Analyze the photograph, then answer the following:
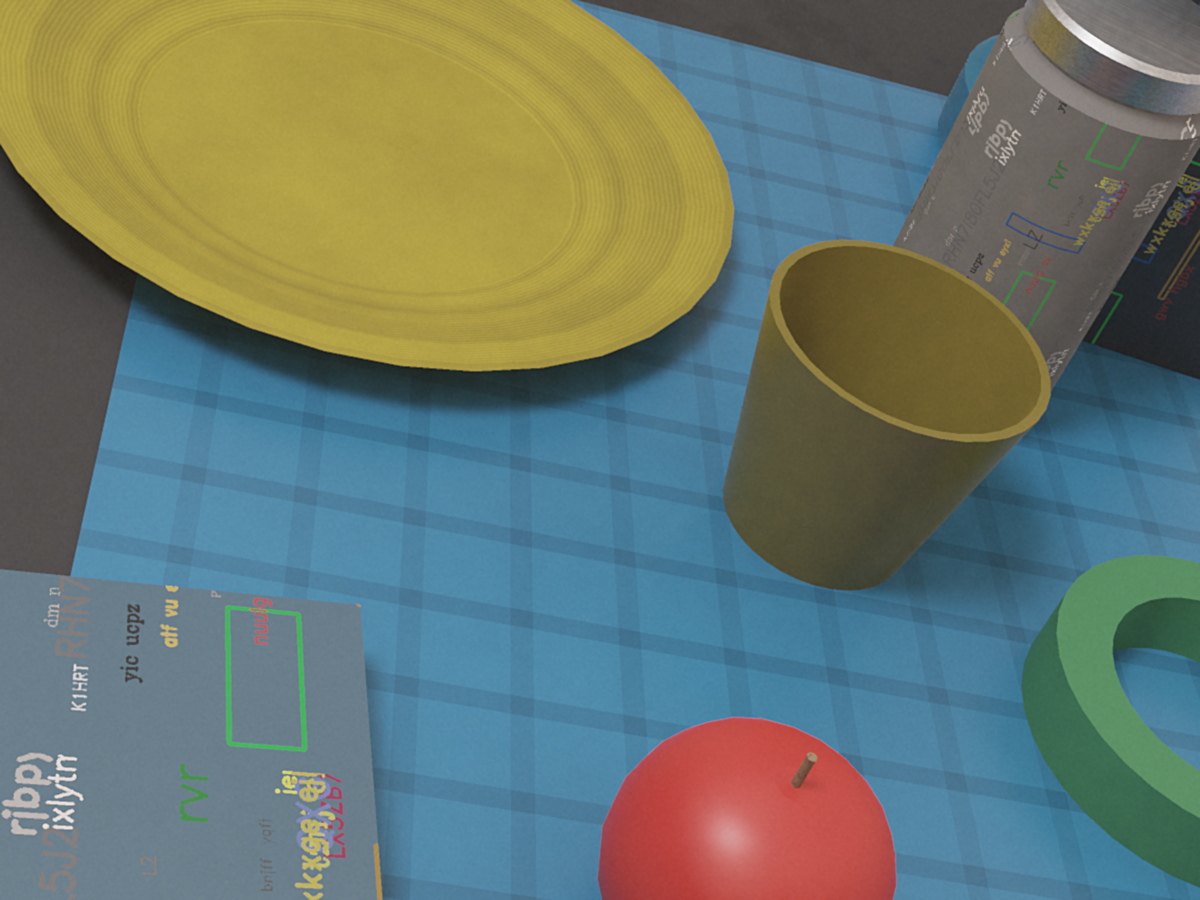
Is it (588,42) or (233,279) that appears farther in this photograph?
(588,42)

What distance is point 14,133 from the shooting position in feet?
2.017

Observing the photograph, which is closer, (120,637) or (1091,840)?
(120,637)

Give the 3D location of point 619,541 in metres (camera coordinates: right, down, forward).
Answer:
(0.006, 0.027, 0.593)

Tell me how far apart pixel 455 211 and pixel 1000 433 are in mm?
217

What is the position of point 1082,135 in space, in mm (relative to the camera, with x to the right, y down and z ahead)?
(145, -94, 599)

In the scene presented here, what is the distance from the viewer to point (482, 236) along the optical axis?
67.5 centimetres

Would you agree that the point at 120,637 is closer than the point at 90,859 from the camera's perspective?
No

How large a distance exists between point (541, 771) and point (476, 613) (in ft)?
0.179

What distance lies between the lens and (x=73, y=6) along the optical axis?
2.239ft

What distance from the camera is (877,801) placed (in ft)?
1.548

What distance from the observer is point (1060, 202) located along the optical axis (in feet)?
2.015

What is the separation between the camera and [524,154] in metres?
0.719

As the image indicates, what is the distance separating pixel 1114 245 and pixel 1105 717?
15.5 cm

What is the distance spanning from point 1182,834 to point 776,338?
17.8 centimetres

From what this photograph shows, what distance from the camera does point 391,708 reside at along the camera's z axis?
1.706 ft

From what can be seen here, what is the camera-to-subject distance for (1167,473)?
70.4 centimetres
